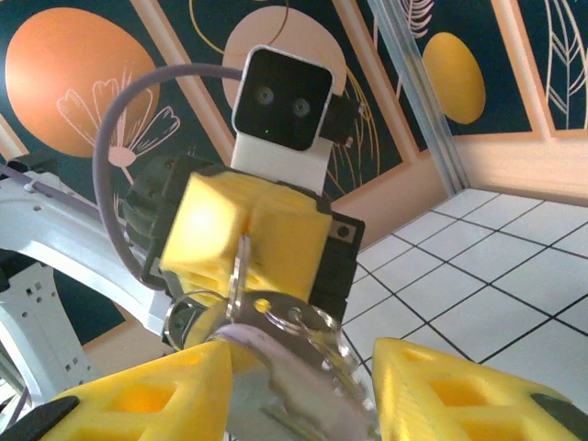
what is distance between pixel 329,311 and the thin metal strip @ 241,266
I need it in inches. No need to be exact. 3
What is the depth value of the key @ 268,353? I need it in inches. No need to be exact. 4
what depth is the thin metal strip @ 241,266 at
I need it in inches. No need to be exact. 4
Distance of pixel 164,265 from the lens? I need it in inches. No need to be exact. 5
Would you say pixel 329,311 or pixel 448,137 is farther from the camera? pixel 448,137
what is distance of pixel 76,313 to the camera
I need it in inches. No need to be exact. 29
